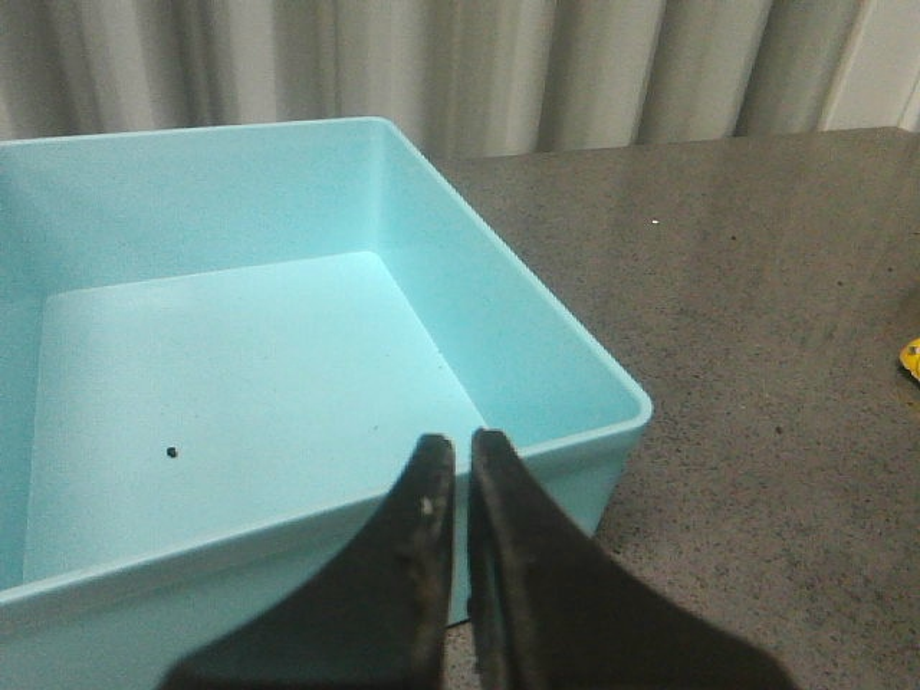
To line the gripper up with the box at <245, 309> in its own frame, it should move 13.3 cm to the left and 8.3 cm down.
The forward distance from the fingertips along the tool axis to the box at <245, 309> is 33.0 cm.
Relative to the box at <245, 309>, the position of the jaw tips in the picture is lower.
